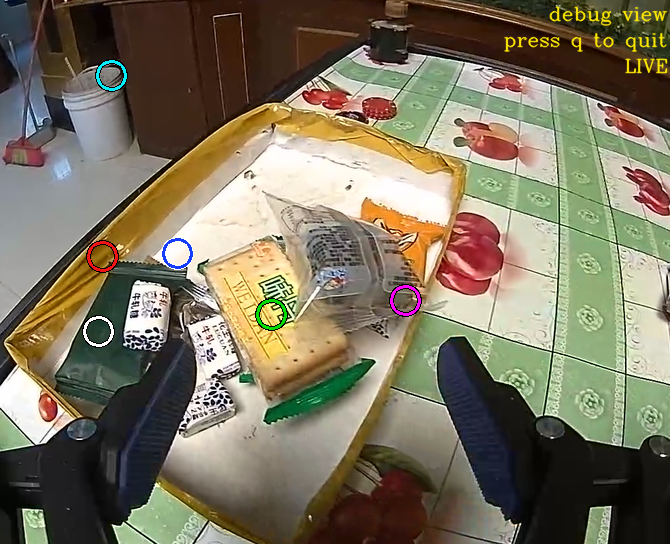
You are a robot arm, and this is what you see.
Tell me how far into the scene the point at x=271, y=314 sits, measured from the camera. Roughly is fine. ~21 cm.
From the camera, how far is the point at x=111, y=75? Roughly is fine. ~155 cm.
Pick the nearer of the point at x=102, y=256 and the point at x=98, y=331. The point at x=98, y=331.
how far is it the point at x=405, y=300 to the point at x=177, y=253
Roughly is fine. ~17 cm.
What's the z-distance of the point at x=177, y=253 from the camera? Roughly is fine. ~29 cm.
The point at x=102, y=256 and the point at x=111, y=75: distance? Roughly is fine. ~179 cm.
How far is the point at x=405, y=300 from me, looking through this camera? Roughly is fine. ~21 cm.
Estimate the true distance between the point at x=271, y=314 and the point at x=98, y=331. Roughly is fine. ~9 cm.
